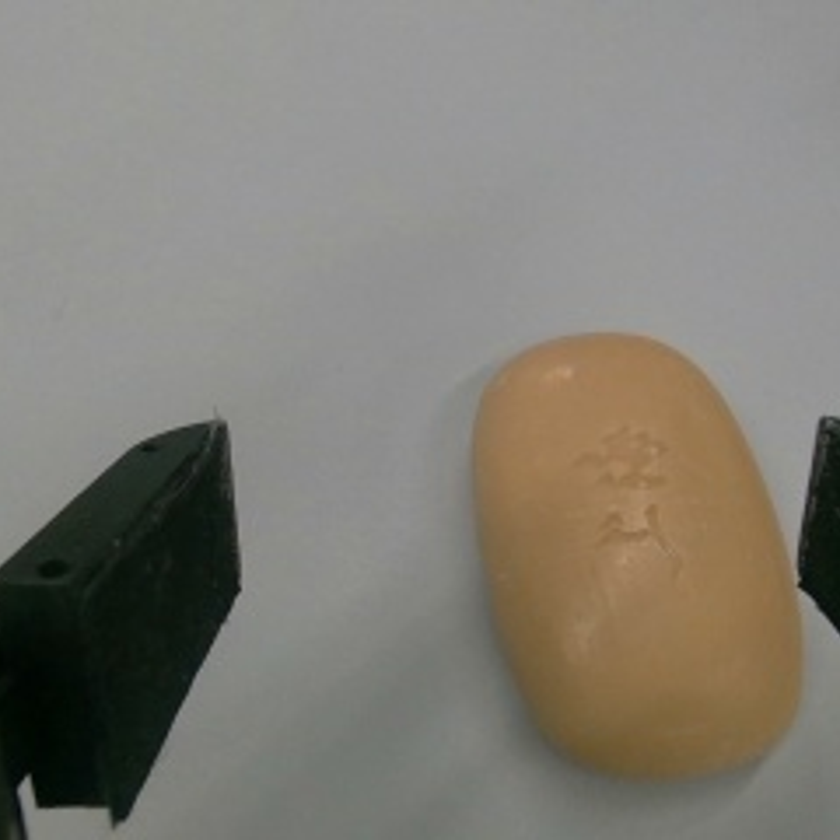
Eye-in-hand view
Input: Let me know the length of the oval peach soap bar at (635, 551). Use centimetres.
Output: 9 centimeters
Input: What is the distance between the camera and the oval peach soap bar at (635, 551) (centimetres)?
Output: 14 centimeters
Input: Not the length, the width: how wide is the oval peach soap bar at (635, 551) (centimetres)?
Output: 5 centimeters
